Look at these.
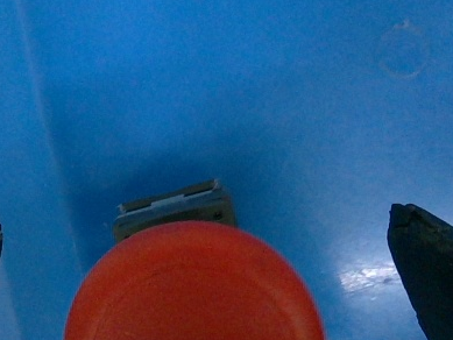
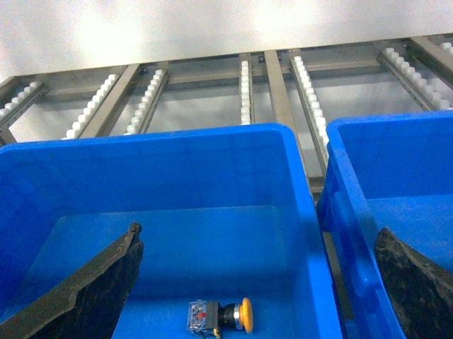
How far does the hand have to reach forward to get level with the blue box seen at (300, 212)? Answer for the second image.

155 mm

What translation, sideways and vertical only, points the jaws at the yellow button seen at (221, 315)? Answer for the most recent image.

25 mm to the left, then 252 mm down

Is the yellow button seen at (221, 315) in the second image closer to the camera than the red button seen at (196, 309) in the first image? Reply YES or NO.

NO

